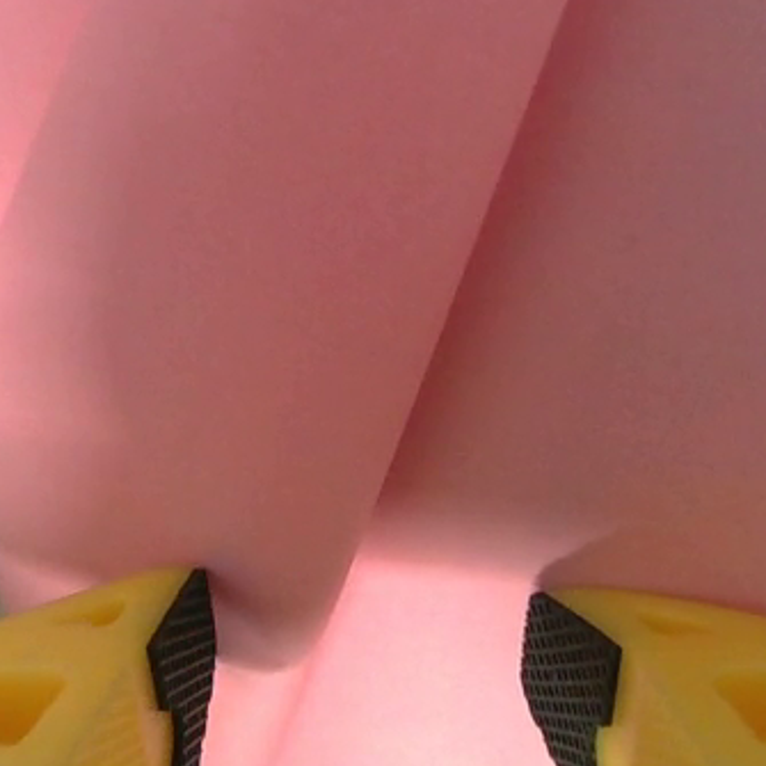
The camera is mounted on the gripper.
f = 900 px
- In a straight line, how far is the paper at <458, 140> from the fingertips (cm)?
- approximately 5.0 centimeters
